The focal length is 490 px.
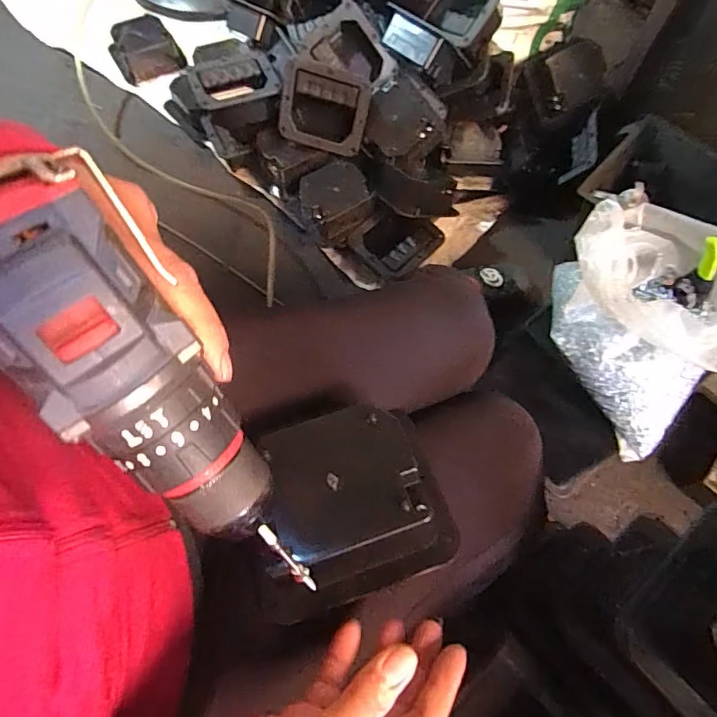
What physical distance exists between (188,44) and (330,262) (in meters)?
0.76

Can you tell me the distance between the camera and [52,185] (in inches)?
6.16

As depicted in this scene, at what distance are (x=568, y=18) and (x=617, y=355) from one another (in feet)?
2.70

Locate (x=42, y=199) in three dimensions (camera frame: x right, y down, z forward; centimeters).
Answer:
(-9.6, -4.8, 15.5)

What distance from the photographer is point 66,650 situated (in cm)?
23.1

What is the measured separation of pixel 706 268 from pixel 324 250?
630 millimetres

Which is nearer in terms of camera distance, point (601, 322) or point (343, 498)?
point (343, 498)

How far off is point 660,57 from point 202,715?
1.20m

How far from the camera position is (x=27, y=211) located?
151 millimetres

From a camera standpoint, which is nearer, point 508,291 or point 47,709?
point 47,709

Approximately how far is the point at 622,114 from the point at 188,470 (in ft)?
3.74

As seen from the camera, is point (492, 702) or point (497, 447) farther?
point (492, 702)

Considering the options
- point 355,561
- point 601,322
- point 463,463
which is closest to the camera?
point 355,561

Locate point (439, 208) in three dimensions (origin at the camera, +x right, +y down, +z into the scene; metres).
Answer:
(0.149, -0.271, 0.888)

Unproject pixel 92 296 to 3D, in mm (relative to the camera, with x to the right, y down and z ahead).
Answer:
(-83, -19, 158)

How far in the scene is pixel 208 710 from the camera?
304 mm

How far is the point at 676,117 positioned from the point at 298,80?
71.7 centimetres

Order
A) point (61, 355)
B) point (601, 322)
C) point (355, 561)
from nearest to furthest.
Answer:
point (61, 355) < point (355, 561) < point (601, 322)

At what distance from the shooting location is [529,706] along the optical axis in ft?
2.04

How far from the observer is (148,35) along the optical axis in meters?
1.17

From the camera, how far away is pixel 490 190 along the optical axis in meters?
0.95

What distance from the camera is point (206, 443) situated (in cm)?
18.8

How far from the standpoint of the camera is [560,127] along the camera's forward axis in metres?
0.97
